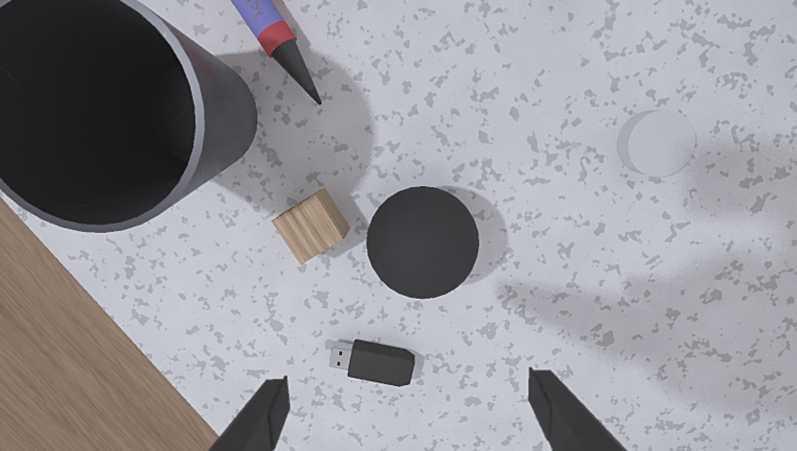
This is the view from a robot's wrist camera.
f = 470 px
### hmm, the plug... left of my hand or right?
Left

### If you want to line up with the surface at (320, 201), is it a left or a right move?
Left

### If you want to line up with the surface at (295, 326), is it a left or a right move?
Left

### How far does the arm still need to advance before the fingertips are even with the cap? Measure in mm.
131 mm

